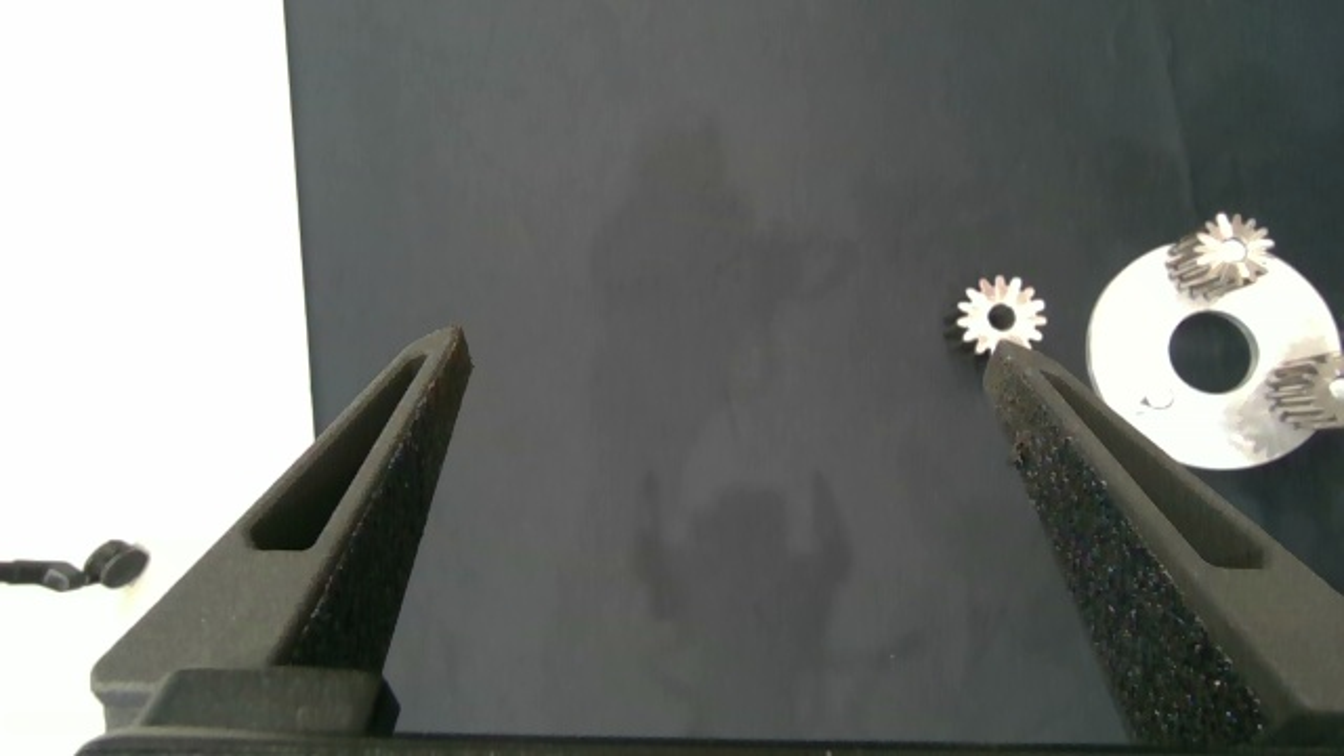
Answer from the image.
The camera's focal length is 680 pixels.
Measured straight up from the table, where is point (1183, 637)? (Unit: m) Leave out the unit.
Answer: 0.358
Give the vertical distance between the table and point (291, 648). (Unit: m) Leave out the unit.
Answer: 0.375
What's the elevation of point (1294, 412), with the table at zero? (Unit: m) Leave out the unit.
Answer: 0.018
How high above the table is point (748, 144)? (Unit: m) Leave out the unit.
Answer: 0.000
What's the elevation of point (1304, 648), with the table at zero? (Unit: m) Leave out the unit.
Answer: 0.365
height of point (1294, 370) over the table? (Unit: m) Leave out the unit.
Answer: 0.020
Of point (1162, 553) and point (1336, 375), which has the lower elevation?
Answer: point (1336, 375)
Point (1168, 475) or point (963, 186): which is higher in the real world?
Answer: point (1168, 475)
